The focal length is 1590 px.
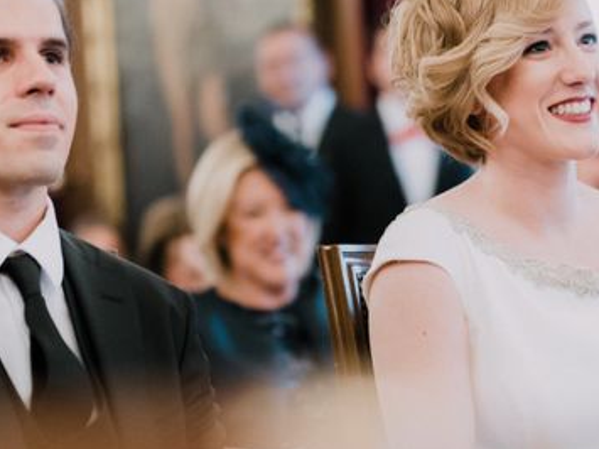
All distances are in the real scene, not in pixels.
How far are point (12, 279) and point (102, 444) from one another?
1006 millimetres

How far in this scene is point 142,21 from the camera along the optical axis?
7891mm

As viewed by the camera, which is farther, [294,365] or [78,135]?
[78,135]

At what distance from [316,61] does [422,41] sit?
13.4 ft

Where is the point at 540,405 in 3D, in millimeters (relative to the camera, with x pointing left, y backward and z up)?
(-311, -2042, -234)

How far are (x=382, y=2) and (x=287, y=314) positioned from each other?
12.0 feet

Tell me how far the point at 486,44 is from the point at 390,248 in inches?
11.6

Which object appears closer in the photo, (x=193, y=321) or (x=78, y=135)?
(x=193, y=321)

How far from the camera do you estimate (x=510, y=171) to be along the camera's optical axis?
2.19 metres

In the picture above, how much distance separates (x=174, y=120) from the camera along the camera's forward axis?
784 cm

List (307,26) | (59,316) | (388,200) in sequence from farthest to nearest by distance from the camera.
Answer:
1. (307,26)
2. (388,200)
3. (59,316)

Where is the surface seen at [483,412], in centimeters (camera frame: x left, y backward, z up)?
(-24, -206, -24)

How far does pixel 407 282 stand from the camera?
2.07m

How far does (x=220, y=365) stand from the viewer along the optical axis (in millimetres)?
3588

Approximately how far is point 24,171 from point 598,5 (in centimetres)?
577

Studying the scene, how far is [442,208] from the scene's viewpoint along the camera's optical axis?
7.19 ft

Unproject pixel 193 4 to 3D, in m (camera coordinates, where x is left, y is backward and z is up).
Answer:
(0.51, -7.70, 1.07)

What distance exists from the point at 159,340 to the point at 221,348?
2314 millimetres

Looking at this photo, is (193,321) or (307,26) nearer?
(193,321)

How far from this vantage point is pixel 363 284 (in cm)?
214

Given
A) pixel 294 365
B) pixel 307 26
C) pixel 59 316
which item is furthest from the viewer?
pixel 307 26

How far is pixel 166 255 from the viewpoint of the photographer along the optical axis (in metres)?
4.66

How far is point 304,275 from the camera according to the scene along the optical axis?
12.9ft
